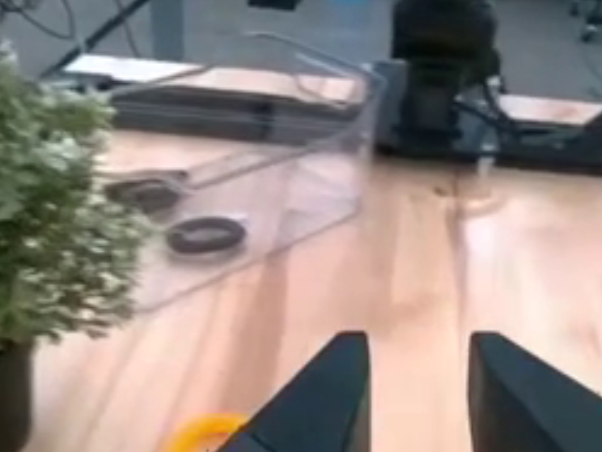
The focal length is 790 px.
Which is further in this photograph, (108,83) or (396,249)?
(108,83)

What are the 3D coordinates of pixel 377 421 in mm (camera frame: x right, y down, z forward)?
(45, 113, 450)

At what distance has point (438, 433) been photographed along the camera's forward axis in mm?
441

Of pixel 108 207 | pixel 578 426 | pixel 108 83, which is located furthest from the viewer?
pixel 108 83

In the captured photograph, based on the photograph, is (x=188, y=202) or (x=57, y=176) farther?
(x=188, y=202)

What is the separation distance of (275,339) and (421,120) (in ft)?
0.994

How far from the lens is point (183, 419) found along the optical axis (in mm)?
445

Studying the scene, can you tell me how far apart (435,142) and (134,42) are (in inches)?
86.86

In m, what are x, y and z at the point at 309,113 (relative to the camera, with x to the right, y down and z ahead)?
(0.010, -0.110, 0.773)

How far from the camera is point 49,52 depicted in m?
2.683

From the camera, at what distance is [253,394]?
46.5cm

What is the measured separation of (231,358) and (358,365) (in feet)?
1.335

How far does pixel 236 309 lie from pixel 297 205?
13.3cm

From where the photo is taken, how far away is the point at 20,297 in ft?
1.039

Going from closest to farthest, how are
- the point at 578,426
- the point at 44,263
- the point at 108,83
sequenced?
the point at 578,426
the point at 44,263
the point at 108,83

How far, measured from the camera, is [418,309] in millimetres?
540

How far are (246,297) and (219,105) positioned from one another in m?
0.305

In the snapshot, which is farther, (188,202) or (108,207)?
(188,202)

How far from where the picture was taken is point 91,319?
351 mm

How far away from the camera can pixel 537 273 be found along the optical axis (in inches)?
23.02

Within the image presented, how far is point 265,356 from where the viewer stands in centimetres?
49.5

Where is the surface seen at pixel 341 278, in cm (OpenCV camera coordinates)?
(3.0, 3.8, 56.9)

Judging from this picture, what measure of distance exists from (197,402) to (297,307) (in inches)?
4.31
